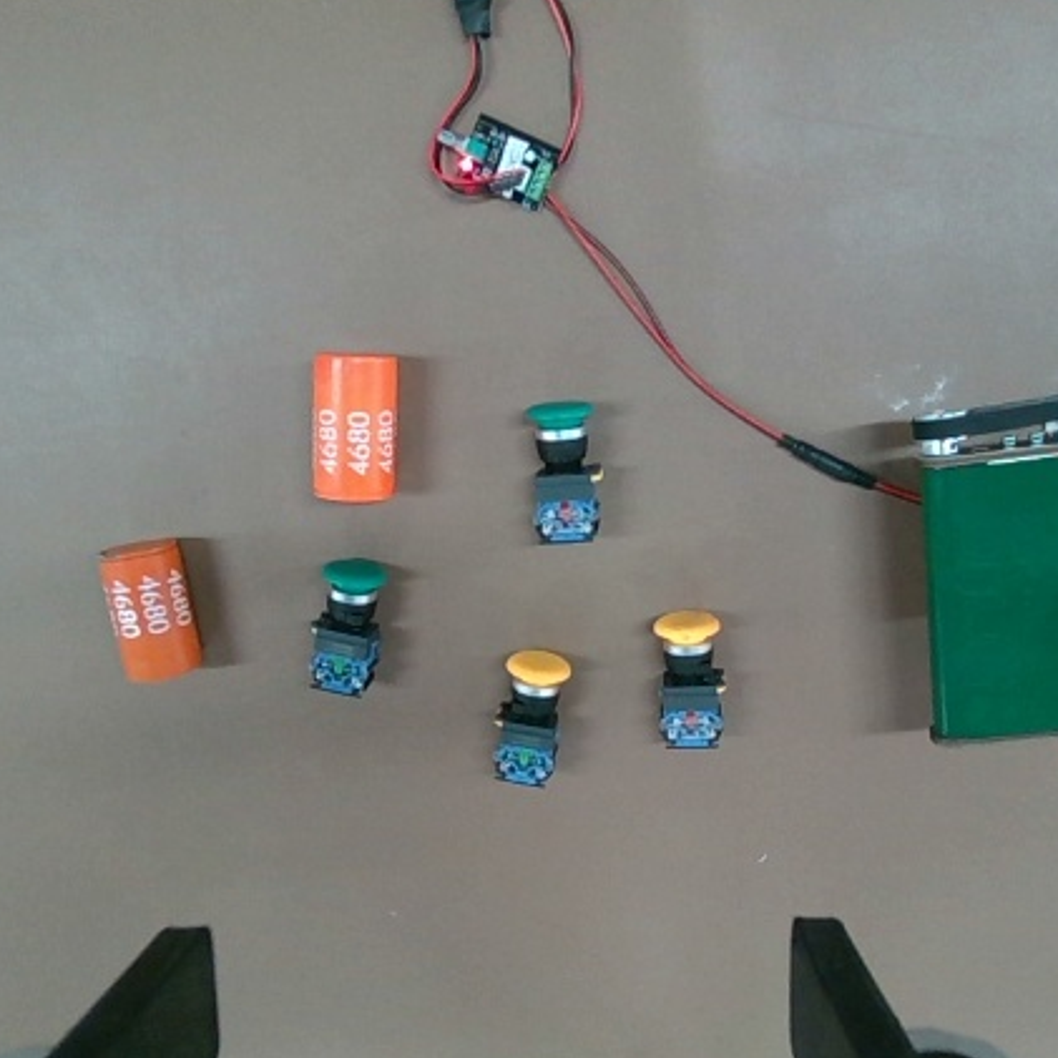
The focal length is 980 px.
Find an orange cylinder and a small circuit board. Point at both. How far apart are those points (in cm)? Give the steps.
Orange cylinder: pixel (353, 388), depth ≈ 53.5 cm
Small circuit board: pixel (521, 164), depth ≈ 52.7 cm
Offset across the image ≈ 15.2 cm
Depth offset = 53.5 − 52.7 = 0.8 cm
Total distance = √(offset across the image² + depth offset²) = √(15.2² + 0.8²) = 15.2 cm
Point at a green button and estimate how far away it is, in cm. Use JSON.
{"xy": [353, 576], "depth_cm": 57.4}
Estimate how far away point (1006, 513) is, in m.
0.496
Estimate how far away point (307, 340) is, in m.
0.570
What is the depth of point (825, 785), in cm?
61.2
